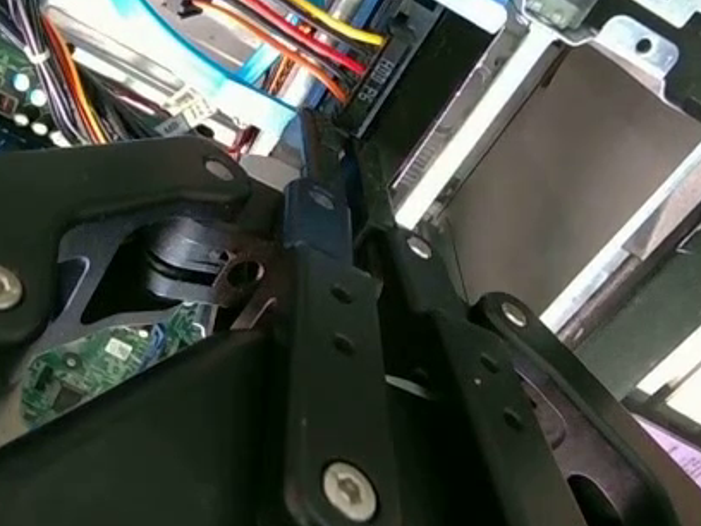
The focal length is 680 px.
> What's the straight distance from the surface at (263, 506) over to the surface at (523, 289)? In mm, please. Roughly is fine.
It's about 177mm.
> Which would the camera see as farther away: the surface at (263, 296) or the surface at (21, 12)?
The surface at (21, 12), by depth.
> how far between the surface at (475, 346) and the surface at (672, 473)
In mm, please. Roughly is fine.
approx 34mm
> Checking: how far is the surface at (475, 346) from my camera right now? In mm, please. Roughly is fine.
About 101mm from the camera.
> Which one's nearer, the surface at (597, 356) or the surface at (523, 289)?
The surface at (597, 356) sits closer.
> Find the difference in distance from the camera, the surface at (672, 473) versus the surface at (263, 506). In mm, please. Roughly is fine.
Close to 38mm.
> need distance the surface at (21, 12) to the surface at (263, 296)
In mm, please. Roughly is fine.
Roughly 176mm in a straight line.
